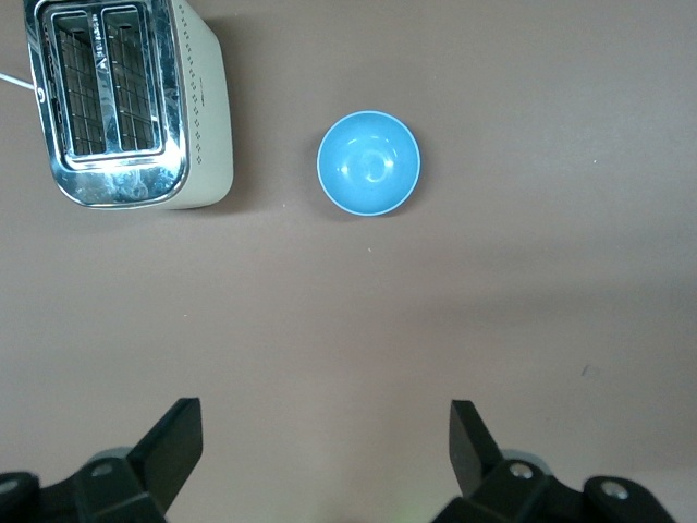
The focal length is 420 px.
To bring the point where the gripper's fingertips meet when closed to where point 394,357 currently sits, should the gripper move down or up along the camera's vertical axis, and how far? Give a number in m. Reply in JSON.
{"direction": "down", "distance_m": 0.077}

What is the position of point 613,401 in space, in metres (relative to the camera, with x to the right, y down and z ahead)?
(0.400, 0.207, 0.639)

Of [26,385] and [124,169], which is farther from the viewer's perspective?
[26,385]

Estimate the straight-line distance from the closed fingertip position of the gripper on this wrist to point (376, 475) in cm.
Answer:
57.4

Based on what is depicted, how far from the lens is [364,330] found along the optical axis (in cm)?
63.7

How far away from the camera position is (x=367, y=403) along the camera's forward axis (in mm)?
652

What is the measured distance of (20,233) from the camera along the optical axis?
2.079 feet

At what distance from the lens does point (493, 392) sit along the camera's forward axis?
643 millimetres

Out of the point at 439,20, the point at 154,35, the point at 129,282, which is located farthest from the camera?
the point at 129,282

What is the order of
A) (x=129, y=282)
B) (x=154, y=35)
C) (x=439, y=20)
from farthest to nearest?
(x=129, y=282) → (x=439, y=20) → (x=154, y=35)

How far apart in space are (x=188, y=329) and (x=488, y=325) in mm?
454

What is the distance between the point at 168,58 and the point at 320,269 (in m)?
0.33

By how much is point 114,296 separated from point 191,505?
362 mm

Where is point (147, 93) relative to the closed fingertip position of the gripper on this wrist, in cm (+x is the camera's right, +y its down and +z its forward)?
(-20.3, -24.3, 27.3)

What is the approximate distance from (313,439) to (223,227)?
35.7 cm

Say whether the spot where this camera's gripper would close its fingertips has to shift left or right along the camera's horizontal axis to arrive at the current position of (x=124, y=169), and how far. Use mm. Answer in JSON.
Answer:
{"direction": "left", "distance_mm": 230}

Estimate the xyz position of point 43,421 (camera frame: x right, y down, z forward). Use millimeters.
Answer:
(-498, 250, 674)

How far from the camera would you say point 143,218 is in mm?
625

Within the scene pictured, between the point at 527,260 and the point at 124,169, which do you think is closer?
the point at 124,169

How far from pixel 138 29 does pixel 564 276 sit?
0.62 meters

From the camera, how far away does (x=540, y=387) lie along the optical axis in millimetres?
640

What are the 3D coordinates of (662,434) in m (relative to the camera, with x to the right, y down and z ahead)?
(0.477, 0.258, 0.643)

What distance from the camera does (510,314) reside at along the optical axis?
2.056 feet

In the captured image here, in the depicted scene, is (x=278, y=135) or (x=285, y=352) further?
(x=285, y=352)

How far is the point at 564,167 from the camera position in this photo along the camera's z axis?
1.956 feet

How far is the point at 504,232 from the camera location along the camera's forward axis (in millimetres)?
611

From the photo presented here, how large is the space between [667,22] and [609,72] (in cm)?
9.4
